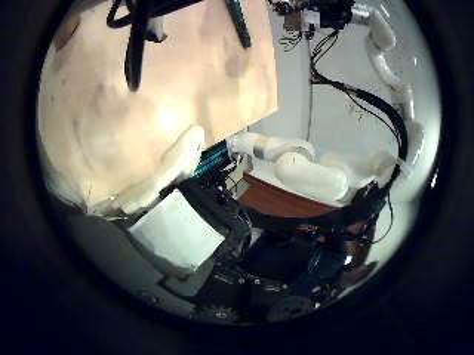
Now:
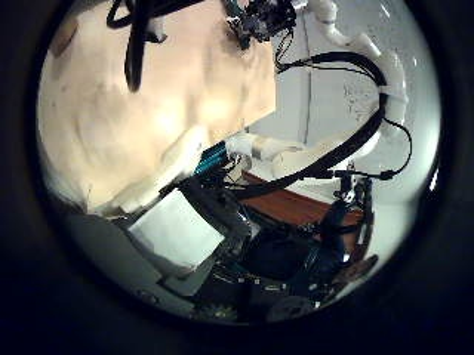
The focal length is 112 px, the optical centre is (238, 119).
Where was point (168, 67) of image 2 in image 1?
[168, 65]
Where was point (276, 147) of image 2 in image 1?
[279, 146]
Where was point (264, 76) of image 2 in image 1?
[266, 76]
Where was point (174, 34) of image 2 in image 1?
[174, 34]
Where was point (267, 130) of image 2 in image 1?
[268, 131]
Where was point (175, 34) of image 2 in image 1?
[175, 34]
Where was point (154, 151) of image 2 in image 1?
[154, 151]
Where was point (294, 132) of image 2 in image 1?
[295, 132]
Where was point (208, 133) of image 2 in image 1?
[208, 134]
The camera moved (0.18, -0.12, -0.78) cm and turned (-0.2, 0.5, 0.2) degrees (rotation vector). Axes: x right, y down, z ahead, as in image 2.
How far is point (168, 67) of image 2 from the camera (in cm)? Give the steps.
In image 1: (168, 65)
Lens distortion: too large to triangulate
Depth by eye ≈ 23.5 cm
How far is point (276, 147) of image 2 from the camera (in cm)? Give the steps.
In image 1: (279, 146)
Lens distortion: small
With the camera's turn undone = (279, 146) rotated by (0.2, -0.5, -0.2) degrees = (278, 145)
Disparity in x = 278 − 276 = 2 px, too small to triangulate
Depth by eye ≈ 36.4 cm
